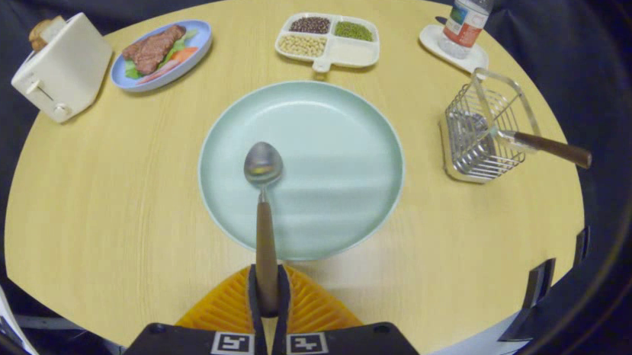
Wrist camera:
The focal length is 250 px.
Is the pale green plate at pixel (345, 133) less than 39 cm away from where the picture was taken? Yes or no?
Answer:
yes
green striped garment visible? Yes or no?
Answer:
no
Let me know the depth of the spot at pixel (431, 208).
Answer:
~24.1 cm
